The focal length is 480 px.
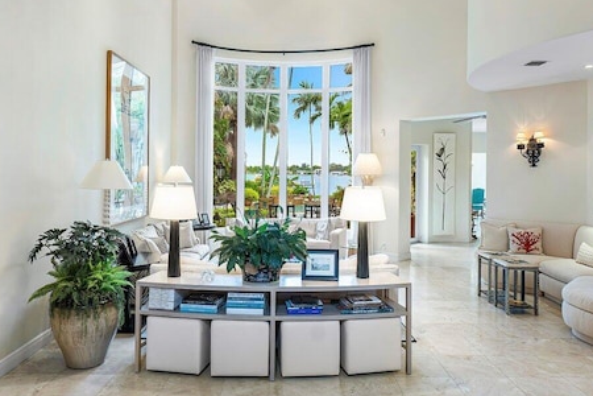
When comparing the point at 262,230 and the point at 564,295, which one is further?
the point at 564,295

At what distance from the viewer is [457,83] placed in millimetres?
8423

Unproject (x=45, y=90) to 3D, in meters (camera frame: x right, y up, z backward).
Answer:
(-2.26, 0.97, -4.22)

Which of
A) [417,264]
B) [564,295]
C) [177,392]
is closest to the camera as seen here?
[177,392]

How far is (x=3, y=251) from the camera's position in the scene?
3.66 m

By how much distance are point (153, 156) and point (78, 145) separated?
9.31 ft

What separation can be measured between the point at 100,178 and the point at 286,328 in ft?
7.25

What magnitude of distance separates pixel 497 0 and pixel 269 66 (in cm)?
512

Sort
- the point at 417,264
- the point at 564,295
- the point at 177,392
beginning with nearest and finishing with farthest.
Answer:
the point at 177,392, the point at 564,295, the point at 417,264

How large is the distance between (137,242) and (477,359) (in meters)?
3.85

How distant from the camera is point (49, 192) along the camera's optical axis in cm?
433

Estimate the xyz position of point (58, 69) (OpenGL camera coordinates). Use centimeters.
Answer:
(-226, 122, -445)

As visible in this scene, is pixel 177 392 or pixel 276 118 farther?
pixel 276 118

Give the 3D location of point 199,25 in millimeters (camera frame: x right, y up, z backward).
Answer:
(-1865, 3305, -9103)

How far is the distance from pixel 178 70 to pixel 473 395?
24.4ft

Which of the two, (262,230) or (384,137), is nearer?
(262,230)

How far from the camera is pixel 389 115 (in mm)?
9184

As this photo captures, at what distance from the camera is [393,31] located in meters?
9.04

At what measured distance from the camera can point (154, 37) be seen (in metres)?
7.65

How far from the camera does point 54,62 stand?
14.3 ft

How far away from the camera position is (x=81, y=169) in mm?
4954

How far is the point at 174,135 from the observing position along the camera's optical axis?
897 cm

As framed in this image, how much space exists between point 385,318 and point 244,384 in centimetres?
120
